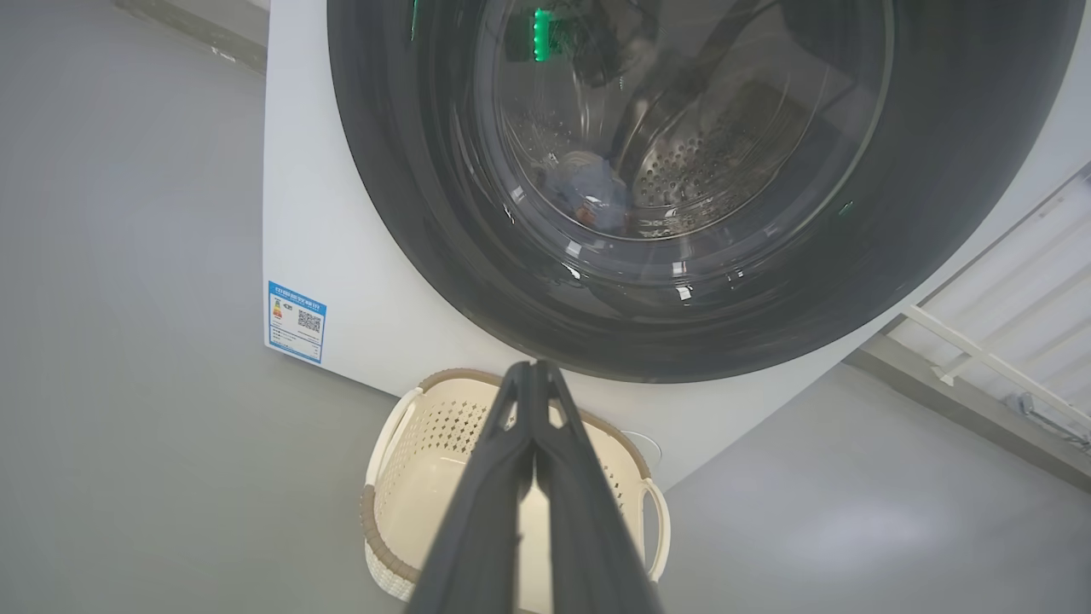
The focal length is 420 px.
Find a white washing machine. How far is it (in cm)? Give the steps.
Position in the image: (482, 218)
Endpoints: (264, 243), (989, 243)
Apparent span = 989 − 264 = 725 px
Physical span ≈ 64.5 cm
Distance from the camera = focal length × physical span / apparent span = 420 × 64.5 / 725 = 37.4 cm
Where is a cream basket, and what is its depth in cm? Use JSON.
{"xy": [437, 416], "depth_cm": 47.0}
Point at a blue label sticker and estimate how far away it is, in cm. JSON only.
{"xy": [297, 312], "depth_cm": 46.0}
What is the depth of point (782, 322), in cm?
34.9
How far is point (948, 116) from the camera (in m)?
0.256
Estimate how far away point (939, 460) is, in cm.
104.9
